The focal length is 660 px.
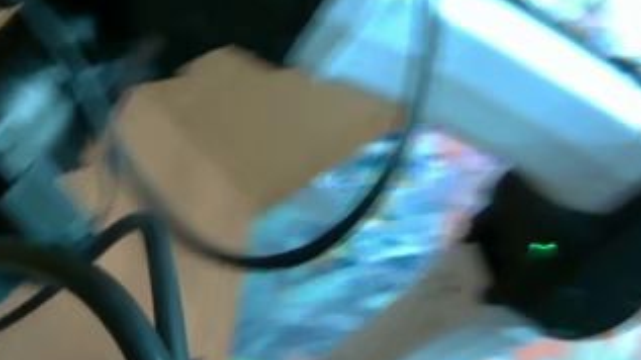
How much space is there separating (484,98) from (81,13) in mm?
171

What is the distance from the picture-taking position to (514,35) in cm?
29.1

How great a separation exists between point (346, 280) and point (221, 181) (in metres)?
0.30

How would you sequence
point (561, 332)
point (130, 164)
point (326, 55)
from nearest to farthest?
point (326, 55) → point (561, 332) → point (130, 164)

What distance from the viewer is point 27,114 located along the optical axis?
0.22 metres

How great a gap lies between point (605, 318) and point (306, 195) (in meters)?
0.73

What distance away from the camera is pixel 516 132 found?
312mm

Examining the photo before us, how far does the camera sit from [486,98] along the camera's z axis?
29.9 centimetres

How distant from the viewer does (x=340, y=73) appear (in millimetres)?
277

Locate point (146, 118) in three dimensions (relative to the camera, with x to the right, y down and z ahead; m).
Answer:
(-0.248, -0.088, 0.916)

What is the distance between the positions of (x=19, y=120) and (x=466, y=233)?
0.892 feet

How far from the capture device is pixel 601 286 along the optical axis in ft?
1.14

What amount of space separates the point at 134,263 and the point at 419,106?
0.49m

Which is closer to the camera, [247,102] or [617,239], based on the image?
[617,239]

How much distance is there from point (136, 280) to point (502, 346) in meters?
0.43

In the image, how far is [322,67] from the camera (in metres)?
0.27

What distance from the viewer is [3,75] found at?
0.728 ft

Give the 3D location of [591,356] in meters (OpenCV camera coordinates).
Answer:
(0.465, 0.313, 1.224)

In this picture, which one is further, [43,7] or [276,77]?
[276,77]

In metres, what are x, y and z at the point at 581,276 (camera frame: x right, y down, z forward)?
(0.123, 0.047, 0.341)

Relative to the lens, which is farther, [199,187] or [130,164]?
[199,187]

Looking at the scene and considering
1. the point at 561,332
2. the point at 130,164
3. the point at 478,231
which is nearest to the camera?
the point at 561,332

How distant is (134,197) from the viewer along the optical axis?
2.545 ft
